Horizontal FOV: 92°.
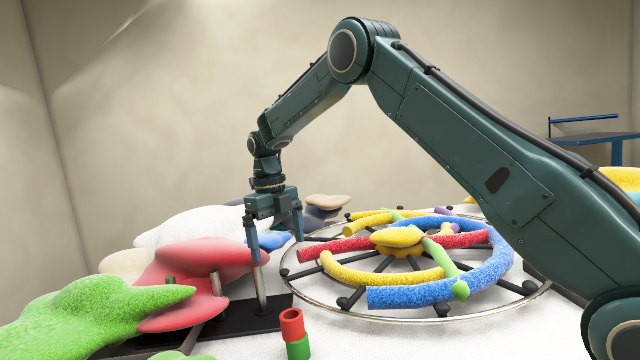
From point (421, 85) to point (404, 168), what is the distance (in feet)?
6.84

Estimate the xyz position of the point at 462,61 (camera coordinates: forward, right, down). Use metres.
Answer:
(2.225, 1.018, -0.847)

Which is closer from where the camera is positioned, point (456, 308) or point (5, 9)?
point (456, 308)

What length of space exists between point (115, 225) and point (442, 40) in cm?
273.6

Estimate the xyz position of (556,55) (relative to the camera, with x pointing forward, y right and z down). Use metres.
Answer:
(2.238, 1.700, -0.895)

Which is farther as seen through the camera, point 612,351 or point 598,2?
point 598,2

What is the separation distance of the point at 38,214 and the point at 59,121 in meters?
0.67

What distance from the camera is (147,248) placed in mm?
1209

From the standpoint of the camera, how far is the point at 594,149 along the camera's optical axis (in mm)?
2345

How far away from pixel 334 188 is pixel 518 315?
1648mm

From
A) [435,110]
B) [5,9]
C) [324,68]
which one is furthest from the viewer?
[5,9]

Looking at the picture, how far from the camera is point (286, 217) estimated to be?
1620mm

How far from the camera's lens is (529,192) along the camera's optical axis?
0.799 feet

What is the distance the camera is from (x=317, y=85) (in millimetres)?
436

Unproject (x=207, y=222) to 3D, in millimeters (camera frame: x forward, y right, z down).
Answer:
(1166, -421, 159)

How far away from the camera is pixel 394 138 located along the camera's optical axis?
229.0 cm

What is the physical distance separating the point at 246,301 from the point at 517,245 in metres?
0.85

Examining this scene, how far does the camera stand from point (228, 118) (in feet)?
7.33

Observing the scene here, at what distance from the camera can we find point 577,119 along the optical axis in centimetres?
218.0

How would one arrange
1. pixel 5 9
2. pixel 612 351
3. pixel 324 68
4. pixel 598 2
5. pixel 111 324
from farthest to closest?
pixel 598 2 > pixel 5 9 > pixel 111 324 > pixel 324 68 > pixel 612 351

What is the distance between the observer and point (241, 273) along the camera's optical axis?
952 millimetres

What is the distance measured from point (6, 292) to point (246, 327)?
6.078 ft
